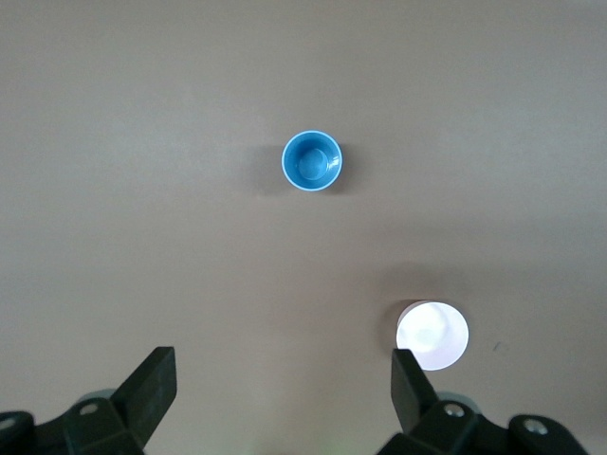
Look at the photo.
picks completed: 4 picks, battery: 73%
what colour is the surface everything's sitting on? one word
grey
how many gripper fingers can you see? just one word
two
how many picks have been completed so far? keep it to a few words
4 picks
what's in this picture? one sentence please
a small blue cup and a round white object sit on a plain greyish surface, with two black gripper fingers at the bottom edge.
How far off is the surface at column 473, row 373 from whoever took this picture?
about 25.9 inches
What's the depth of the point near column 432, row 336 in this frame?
about 25.4 inches
